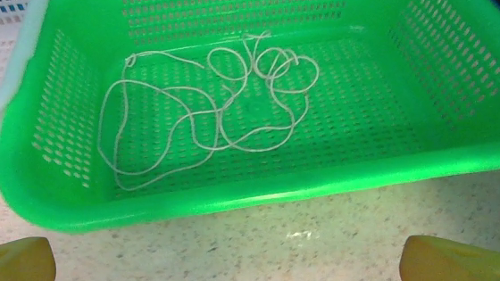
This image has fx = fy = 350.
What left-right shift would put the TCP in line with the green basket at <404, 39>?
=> 18.6 cm right to line up with the green basket at <404, 39>.
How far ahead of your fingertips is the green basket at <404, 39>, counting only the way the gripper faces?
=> Approximately 29.2 cm.
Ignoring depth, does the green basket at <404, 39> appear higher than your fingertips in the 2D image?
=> Yes.
